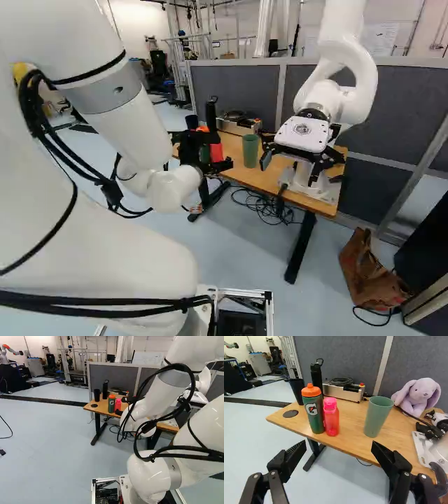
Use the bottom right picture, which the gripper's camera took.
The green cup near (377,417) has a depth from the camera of 300mm.
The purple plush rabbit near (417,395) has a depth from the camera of 427mm.
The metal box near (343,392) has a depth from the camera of 626mm.
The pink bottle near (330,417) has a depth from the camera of 311mm.
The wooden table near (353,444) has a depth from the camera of 344mm.
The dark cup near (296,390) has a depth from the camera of 492mm.
